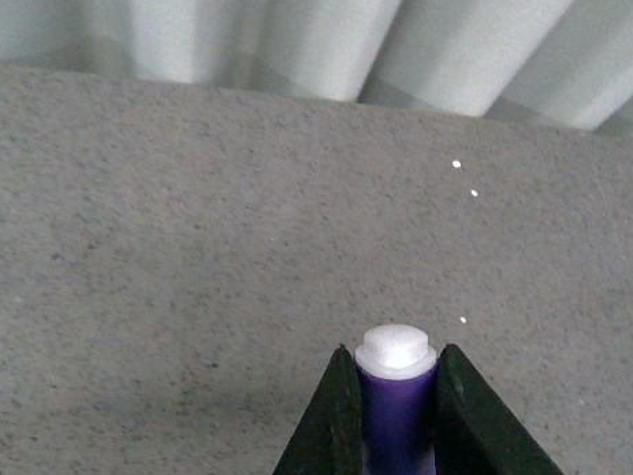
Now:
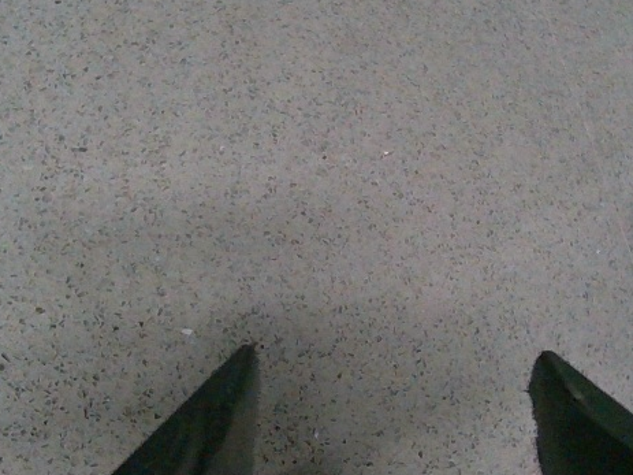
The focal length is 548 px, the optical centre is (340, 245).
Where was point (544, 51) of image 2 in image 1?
[607, 248]
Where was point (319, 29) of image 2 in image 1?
[408, 239]
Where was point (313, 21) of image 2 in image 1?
[403, 231]
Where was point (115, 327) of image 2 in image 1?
out of view
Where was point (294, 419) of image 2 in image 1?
out of view
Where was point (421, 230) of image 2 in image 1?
hidden
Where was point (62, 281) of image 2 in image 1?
out of view
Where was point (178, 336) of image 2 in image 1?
out of view
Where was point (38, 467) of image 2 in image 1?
out of view
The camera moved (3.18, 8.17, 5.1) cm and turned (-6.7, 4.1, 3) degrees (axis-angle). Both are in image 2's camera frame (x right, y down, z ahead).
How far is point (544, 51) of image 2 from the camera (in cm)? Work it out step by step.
Match in image 1: (607, 248)
Lens distortion: small
Corrected for the turn = (607, 248) rotated by (6.7, -4.1, -3) degrees = (560, 172)
Disparity in y = 172 - 51 = 121 px
Pixels from centre = 172 - 245 = -73 px
Depth = (focal length * move down - pixels from centre * move ahead) / disparity = (548 * 8.17 - (-73) * 5.1) / 121 = (4477.16 - (-372.3)) / 121 = 4849.46 / 121 = 40.1 cm
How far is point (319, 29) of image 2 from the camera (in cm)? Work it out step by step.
Match in image 1: (408, 239)
Lens distortion: small
Corrected for the turn = (408, 239) rotated by (6.7, -4.1, -3) degrees = (367, 172)
Disparity in y = 172 - 29 = 143 px
Pixels from centre = 172 - 245 = -73 px
Depth = (focal length * move down - pixels from centre * move ahead) / disparity = (548 * 8.17 - (-73) * 5.1) / 143 = (4477.16 - (-372.3)) / 143 = 4849.46 / 143 = 33.9 cm
